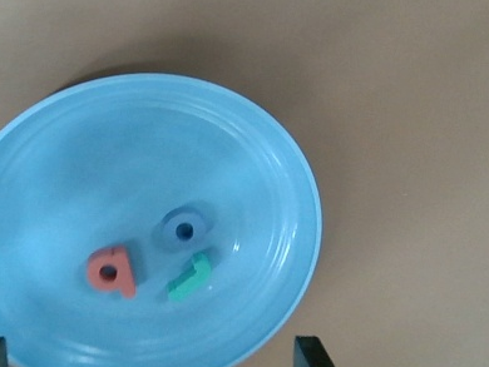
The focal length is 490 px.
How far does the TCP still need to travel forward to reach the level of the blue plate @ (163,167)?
10.3 cm
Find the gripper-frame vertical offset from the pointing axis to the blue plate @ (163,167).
5.1 cm up
